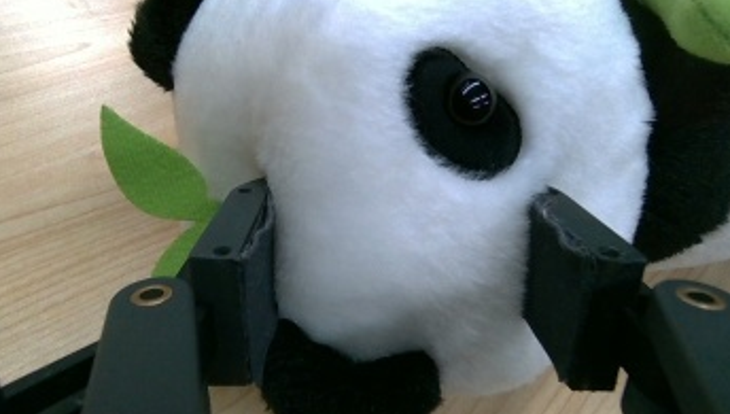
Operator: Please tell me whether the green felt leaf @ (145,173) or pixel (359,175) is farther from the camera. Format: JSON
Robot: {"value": "green felt leaf @ (145,173)"}
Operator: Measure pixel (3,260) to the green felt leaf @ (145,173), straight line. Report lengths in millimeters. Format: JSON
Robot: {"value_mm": 54}
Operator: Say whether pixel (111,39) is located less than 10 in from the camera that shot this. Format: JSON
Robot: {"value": true}
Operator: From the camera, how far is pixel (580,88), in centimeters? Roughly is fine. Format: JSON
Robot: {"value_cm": 8}
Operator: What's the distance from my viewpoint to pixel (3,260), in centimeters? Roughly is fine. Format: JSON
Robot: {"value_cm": 13}
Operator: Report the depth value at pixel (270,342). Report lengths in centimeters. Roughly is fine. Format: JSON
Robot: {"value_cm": 9}
